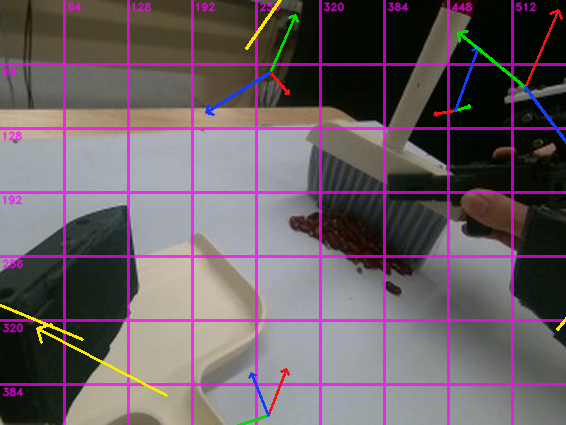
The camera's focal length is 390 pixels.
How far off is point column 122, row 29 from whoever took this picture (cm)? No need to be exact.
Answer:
Approx. 143 cm
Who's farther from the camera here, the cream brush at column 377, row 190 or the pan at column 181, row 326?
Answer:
The cream brush
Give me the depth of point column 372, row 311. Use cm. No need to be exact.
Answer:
Approx. 31 cm
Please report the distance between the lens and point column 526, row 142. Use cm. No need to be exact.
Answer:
Approx. 27 cm
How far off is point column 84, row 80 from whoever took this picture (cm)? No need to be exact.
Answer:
Approx. 152 cm
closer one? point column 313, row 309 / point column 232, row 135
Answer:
Point column 313, row 309
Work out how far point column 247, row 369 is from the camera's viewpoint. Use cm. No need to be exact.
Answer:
Approx. 23 cm
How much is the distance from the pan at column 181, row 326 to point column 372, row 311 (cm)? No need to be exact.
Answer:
Approx. 15 cm
